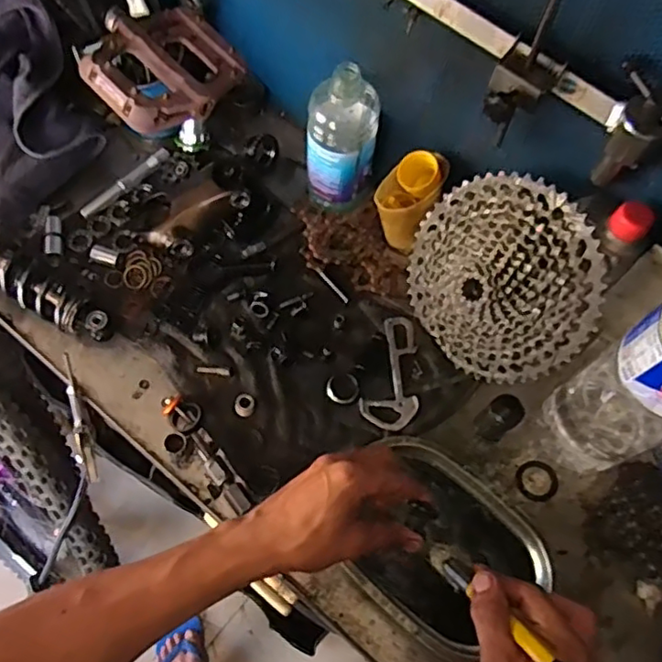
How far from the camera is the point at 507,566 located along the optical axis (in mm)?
573

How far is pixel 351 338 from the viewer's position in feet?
2.187

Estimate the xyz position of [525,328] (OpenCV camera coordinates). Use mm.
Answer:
(180, 0, 591)

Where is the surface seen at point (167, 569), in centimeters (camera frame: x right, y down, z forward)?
(-11.4, 16.5, 40.3)

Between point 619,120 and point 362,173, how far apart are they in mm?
281

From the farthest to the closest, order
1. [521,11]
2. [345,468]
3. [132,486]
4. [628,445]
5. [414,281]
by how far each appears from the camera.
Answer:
1. [132,486]
2. [414,281]
3. [628,445]
4. [521,11]
5. [345,468]

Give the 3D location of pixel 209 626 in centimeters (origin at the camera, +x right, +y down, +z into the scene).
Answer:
(-26.8, 65.3, 127.7)

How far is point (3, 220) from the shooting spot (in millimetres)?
683

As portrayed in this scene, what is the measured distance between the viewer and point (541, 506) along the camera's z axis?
61.7 centimetres

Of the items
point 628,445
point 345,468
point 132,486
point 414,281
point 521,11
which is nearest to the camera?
point 345,468

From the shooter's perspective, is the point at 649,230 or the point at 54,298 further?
the point at 54,298

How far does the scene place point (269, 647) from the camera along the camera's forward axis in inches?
49.08

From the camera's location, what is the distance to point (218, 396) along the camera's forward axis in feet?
2.050

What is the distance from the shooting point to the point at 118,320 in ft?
2.110

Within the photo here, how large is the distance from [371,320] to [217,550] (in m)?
0.330

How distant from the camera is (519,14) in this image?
20.14 inches

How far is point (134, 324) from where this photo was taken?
26.11 inches

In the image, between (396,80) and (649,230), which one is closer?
(649,230)

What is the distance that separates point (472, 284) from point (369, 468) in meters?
0.238

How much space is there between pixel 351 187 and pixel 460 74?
16.6 cm

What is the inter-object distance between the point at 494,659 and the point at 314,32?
0.601 m

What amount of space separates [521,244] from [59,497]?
27.64 inches

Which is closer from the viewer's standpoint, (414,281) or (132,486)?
(414,281)
